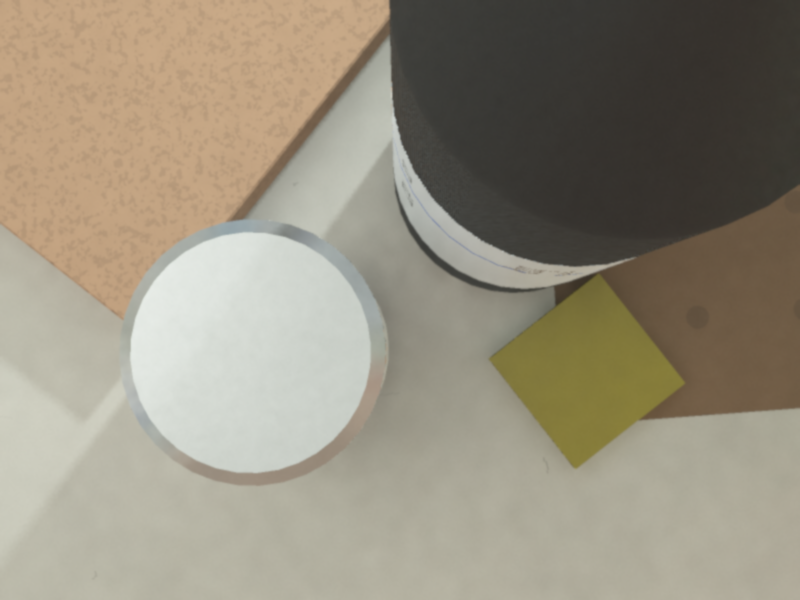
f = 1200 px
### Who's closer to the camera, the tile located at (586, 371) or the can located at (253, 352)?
can

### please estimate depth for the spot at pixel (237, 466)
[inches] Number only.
12.9

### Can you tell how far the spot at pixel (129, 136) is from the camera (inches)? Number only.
16.5

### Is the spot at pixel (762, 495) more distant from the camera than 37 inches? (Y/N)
N

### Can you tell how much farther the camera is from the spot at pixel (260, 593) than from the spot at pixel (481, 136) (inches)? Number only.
9.3

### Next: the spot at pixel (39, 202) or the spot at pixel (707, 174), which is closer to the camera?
spot at pixel (707, 174)

